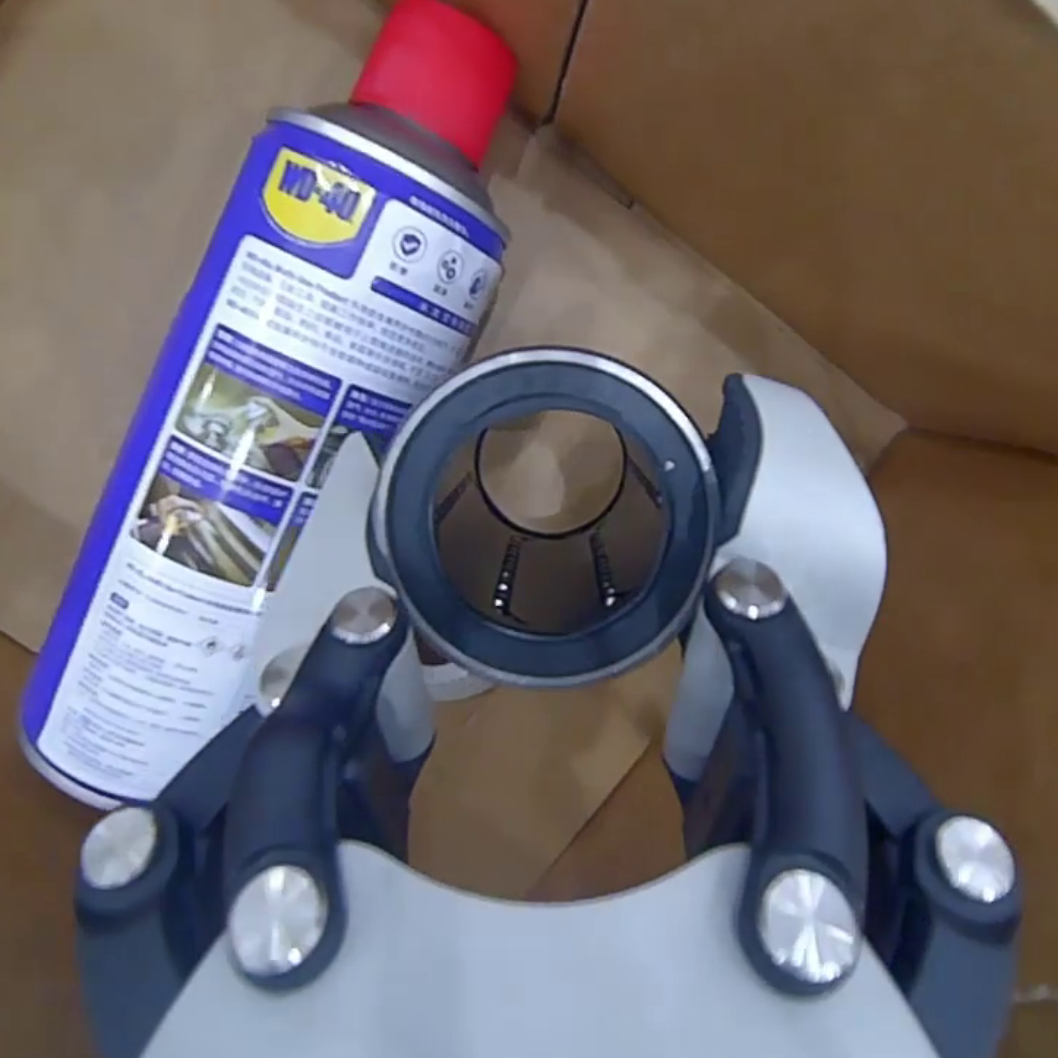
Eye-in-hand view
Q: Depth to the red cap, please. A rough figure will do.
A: 6 in
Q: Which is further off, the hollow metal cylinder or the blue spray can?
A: The blue spray can
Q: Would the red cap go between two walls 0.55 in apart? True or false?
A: False
